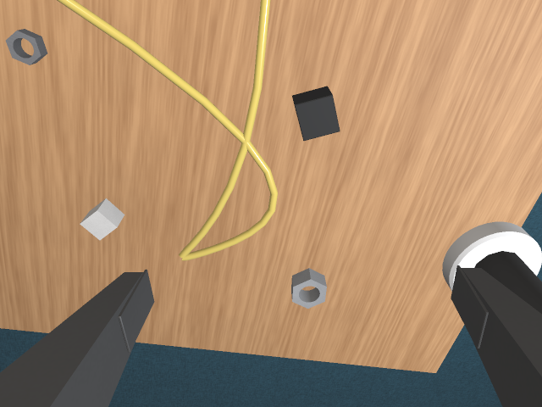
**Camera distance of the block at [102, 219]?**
0.33 meters

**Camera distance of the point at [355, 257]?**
0.38 meters

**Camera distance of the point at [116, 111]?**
0.31 meters

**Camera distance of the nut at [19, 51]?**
0.29 meters

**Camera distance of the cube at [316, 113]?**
0.29 meters

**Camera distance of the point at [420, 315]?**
0.42 meters

